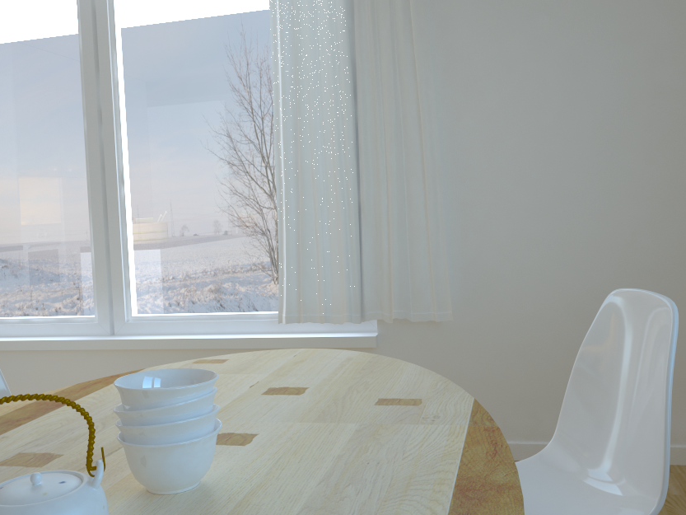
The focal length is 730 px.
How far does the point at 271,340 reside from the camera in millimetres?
3358

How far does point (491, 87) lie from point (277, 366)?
176 cm

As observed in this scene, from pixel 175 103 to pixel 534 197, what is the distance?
1.77m

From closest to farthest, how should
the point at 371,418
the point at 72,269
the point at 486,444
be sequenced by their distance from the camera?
the point at 486,444 → the point at 371,418 → the point at 72,269

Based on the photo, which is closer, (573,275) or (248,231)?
(573,275)

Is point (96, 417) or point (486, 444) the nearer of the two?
point (486, 444)

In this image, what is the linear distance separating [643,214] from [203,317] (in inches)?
80.6

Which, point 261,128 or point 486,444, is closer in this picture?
point 486,444

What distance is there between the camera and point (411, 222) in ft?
10.3

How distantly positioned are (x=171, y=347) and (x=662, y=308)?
2.45 m

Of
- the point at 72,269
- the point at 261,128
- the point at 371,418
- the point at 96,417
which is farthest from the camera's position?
the point at 72,269

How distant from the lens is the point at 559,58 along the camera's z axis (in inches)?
118

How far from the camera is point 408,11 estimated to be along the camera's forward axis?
10.1 ft

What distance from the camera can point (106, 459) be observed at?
4.03ft

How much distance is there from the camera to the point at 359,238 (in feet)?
10.6

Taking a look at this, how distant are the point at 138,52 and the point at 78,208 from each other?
0.85 m

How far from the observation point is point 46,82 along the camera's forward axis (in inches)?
145

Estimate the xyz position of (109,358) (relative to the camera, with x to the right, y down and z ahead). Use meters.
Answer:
(-1.15, 0.50, 3.62)

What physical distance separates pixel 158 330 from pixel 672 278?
2.35 meters

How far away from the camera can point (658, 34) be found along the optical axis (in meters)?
2.91

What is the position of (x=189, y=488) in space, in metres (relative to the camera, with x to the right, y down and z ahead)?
(-0.22, 0.33, 1.07)

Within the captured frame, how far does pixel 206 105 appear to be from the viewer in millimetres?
3493

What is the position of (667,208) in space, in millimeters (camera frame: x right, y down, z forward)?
(1316, -198, 2961)
